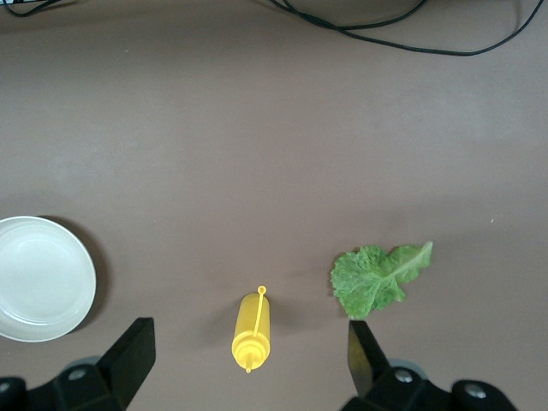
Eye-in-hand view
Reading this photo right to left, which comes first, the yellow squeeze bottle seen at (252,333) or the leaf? the leaf
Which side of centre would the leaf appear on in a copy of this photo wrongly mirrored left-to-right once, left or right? left
